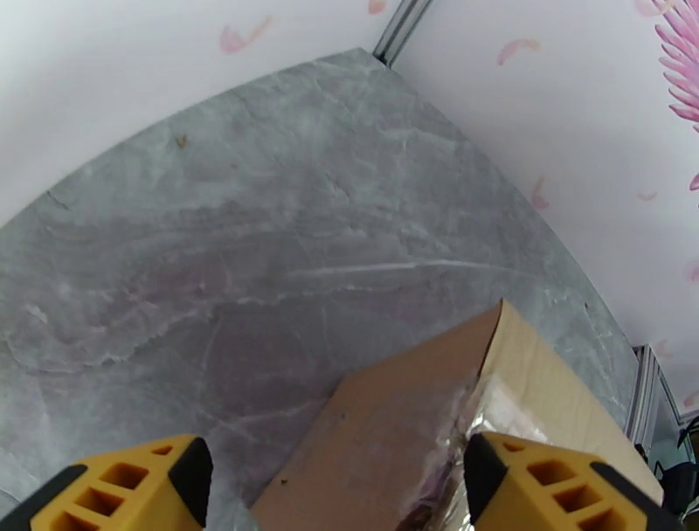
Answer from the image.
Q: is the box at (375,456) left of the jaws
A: nope
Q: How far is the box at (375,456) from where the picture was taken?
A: 135 millimetres
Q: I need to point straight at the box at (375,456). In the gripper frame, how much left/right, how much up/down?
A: right: 12 millimetres, down: 43 millimetres
